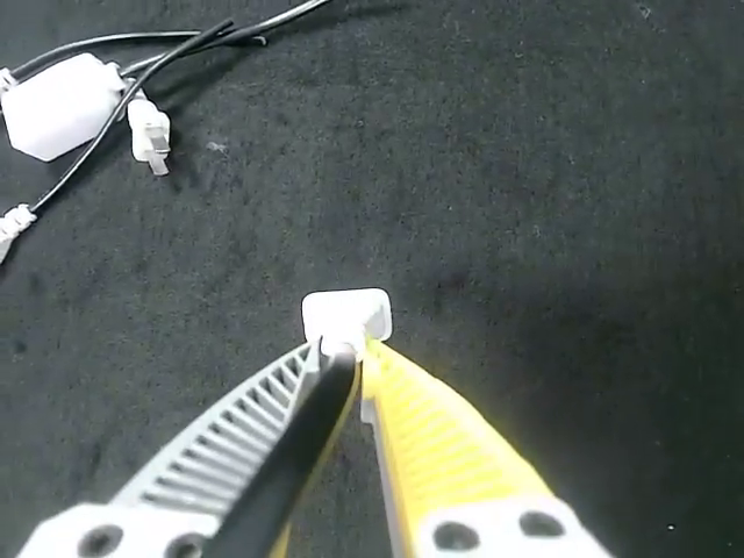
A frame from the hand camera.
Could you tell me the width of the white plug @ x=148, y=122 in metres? 0.017 m
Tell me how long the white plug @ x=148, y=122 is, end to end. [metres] 0.034 m
